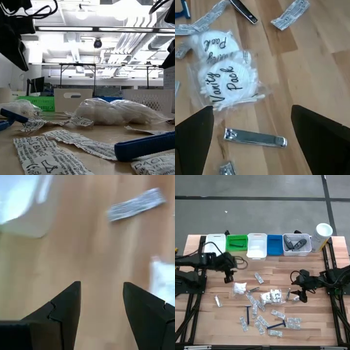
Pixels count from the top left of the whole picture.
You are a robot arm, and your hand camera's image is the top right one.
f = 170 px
> Check whether the vanity pack seen at (226, 83) lies right of the TCP.
No
> how far is the silvery nail clipper seen at (255, 138) off the gripper line vertically in the hand cam
Down by 82 mm
> gripper pushed 40 mm where it points... still short of the silvery nail clipper seen at (255, 138)?
Yes
> What's the along-axis gap between the gripper tips and the vanity pack seen at (226, 83)?
106 mm
